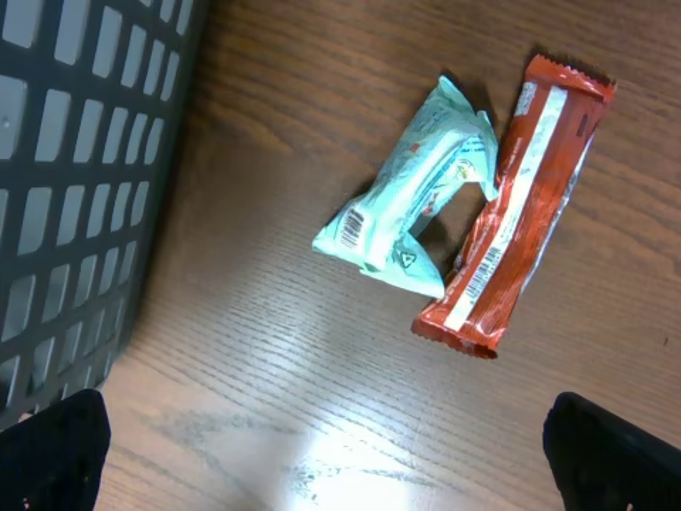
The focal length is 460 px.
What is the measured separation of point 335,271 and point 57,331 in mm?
162

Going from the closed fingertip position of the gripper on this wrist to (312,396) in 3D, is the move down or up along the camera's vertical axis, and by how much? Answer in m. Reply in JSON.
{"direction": "down", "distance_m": 0.064}

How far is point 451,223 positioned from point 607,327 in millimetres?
115

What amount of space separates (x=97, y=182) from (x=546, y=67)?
24.5 centimetres

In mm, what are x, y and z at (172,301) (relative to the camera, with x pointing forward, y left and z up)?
(321, 119, -32)

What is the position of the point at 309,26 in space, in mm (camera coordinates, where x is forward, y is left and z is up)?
(284, 19, 142)

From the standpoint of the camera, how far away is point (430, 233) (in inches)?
11.53

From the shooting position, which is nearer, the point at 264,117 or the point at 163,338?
the point at 264,117

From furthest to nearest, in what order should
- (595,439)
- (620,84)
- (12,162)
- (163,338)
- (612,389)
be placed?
(163,338), (612,389), (620,84), (12,162), (595,439)

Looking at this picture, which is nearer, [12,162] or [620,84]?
[12,162]

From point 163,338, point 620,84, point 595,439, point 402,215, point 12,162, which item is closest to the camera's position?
point 595,439

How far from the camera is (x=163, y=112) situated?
0.254m

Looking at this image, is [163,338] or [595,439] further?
[163,338]

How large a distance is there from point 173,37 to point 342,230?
13.7 cm

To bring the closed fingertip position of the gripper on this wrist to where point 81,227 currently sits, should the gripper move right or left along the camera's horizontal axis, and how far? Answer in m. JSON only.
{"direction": "left", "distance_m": 0.112}

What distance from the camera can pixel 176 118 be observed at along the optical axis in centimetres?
28.4

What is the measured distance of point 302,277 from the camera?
0.307 metres

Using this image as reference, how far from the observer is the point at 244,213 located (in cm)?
30.6

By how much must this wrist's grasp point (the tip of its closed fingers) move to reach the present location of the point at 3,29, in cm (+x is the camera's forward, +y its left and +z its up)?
(3.3, 9.3, 9.9)

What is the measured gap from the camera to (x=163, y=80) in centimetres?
24.0

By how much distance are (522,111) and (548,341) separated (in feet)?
0.466

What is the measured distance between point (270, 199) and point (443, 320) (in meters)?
0.133

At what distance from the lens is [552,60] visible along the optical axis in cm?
27.1

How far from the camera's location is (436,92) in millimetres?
273

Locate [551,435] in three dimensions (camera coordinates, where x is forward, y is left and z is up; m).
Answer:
(0.096, -0.043, -0.037)

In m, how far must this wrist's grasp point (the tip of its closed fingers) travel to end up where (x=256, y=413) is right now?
0.250

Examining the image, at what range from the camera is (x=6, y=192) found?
5.78 inches
